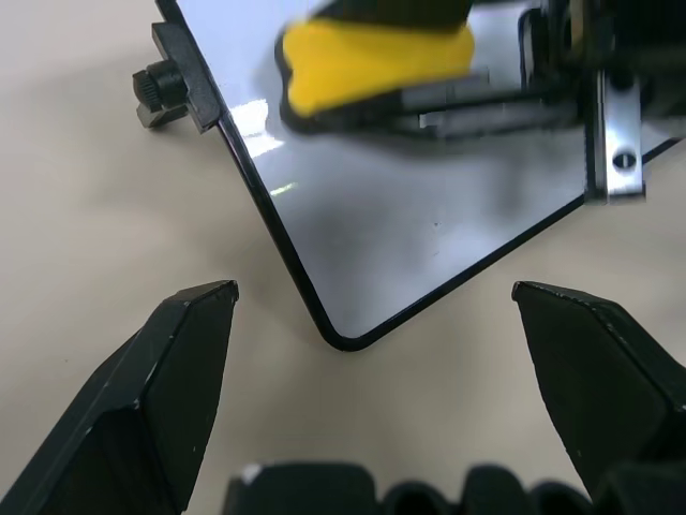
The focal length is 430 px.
Query: For this image, determine the depth of the small side knob at pixel (160, 89). Use mm. Roughly is fine.
Result: 125 millimeters
Query: Is the spot at (616, 161) further away from the camera than the spot at (154, 469)? (Y/N)
Result: Y
Query: How far into the scene is the spot at (622, 366), counting from the camera in mm? Roughly is fine.
Result: 68 millimeters
Query: What's the distance to the spot at (217, 112) from the camera position in mm? Roughly is fine.
Result: 134 millimeters
Query: depth from camera for the spot at (441, 200)
Use mm. Roughly is fine.
Result: 169 millimeters
Query: Does the spot at (433, 131) lie beyond 80 millimeters of the camera? (Y/N)
Result: Y
